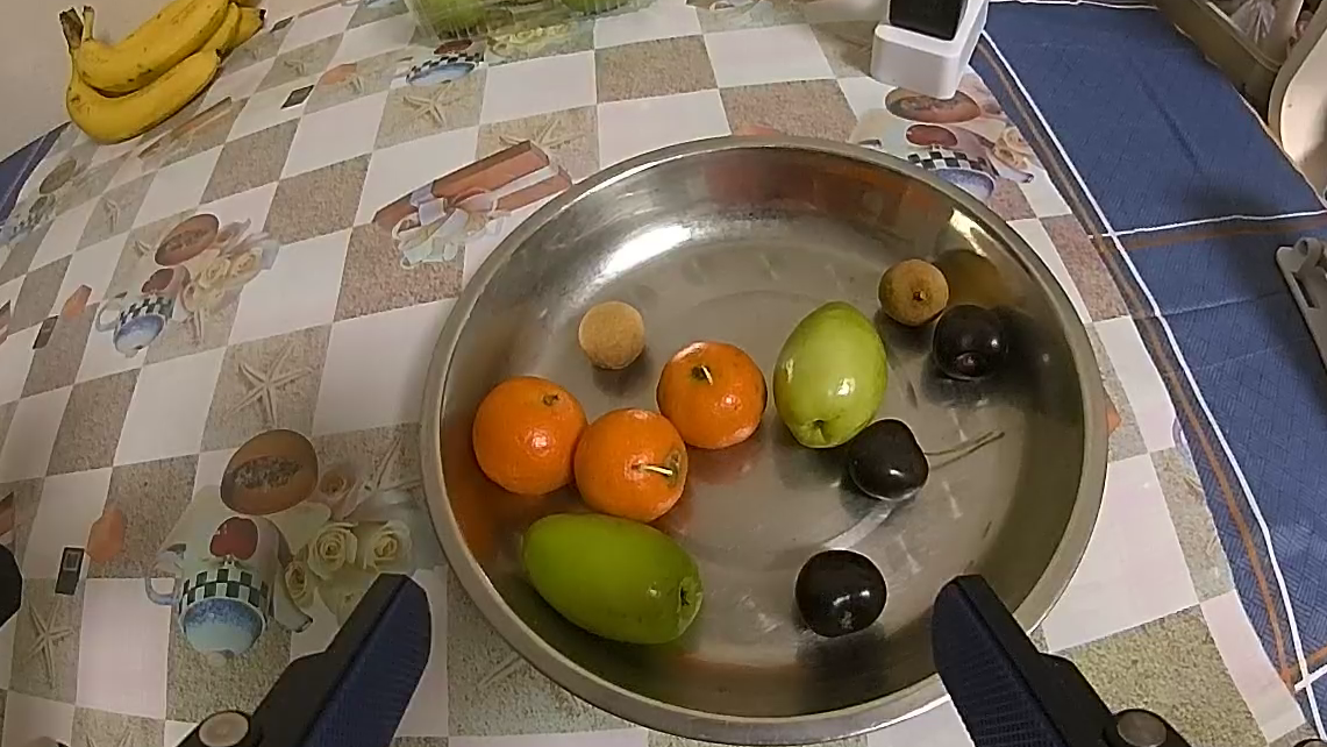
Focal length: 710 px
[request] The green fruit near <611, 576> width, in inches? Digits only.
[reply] 1.4
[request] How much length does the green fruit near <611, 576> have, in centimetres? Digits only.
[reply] 5.5
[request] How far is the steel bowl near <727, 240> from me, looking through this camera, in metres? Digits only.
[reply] 0.300
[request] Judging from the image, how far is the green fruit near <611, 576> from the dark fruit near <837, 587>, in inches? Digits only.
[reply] 2.6
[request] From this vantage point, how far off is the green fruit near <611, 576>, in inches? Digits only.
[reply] 7.9
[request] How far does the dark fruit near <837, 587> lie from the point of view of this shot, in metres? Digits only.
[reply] 0.202
